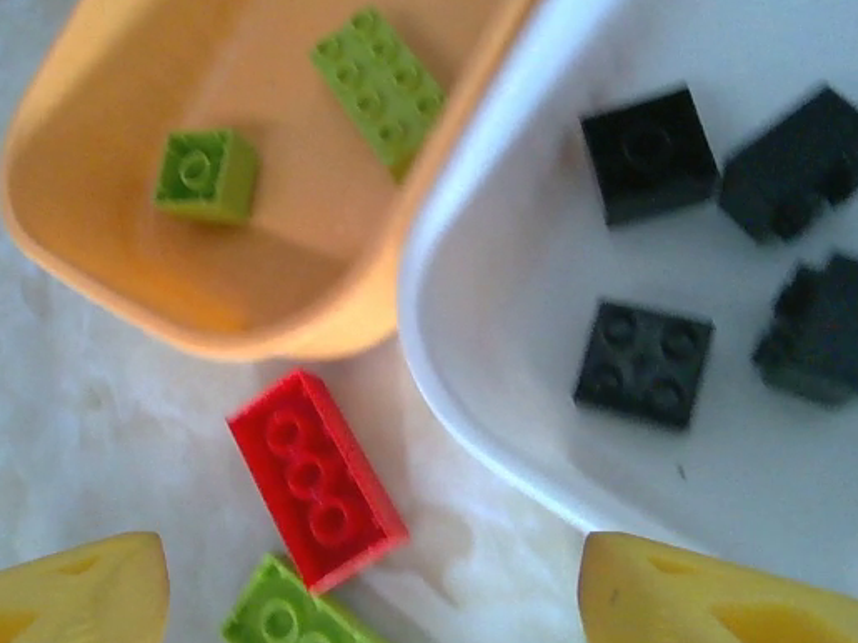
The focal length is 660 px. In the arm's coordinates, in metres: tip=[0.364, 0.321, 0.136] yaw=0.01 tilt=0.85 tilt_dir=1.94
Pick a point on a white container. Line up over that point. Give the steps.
White container: at (767, 7)
Where the gripper would land: (516, 552)
Gap right in the picture ≈ 0.096 m
Gap up in the picture ≈ 0.168 m
Picture right, in the arm's axes = (cos(yaw), sin(yaw)) = (cos(0.01), sin(0.01)) = (1.000, 0.010)
Picture up, in the arm's axes = (-sin(yaw), cos(yaw)) = (-0.010, 1.000)
Move = gap right * picture right + gap up * picture up = 0.096 * (1.000, 0.010) + 0.168 * (-0.010, 1.000) = (0.094, 0.169) m
Target = tip + move = (0.364, 0.321) + (0.094, 0.169) = (0.458, 0.490) m
Distance to move = sqrt(0.094^2 + 0.169^2) = 0.193 m
Lined up before moving (within 0.02 m)? 0.193 >= 0.02, so no
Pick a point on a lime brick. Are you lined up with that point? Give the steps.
Lime brick: at (387, 90)
Where the gripper would land: (516, 552)
Gap right in the picture ≈ -0.029 m
Gap up in the picture ≈ 0.157 m
Picture right, in the arm's axes = (cos(yaw), sin(yaw)) = (cos(0.01), sin(0.01)) = (1.000, 0.010)
Picture up, in the arm's axes = (-sin(yaw), cos(yaw)) = (-0.010, 1.000)
Move = gap right * picture right + gap up * picture up = -0.029 * (1.000, 0.010) + 0.157 * (-0.010, 1.000) = (-0.031, 0.157) m
Target = tip + move = (0.364, 0.321) + (-0.031, 0.157) = (0.333, 0.478) m
Distance to move = sqrt((-0.031)^2 + 0.157^2) = 0.160 m
Lined up (within 0.02 m)? 0.160 >= 0.02, so no
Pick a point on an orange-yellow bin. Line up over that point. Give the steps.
Orange-yellow bin: at (197, 24)
Where the gripper would land: (516, 552)
Gap right in the picture ≈ -0.113 m
Gap up in the picture ≈ 0.211 m
Picture right, in the arm's axes = (cos(yaw), sin(yaw)) = (cos(0.01), sin(0.01)) = (1.000, 0.010)
Picture up, in the arm's axes = (-sin(yaw), cos(yaw)) = (-0.010, 1.000)
Move = gap right * picture right + gap up * picture up = -0.113 * (1.000, 0.010) + 0.211 * (-0.010, 1.000) = (-0.115, 0.210) m
Target = tip + move = (0.364, 0.321) + (-0.115, 0.210) = (0.249, 0.531) m
Distance to move = sqrt((-0.115)^2 + 0.210^2) = 0.239 m
Lined up before moving (within 0.02 m)? 0.239 >= 0.02, so no
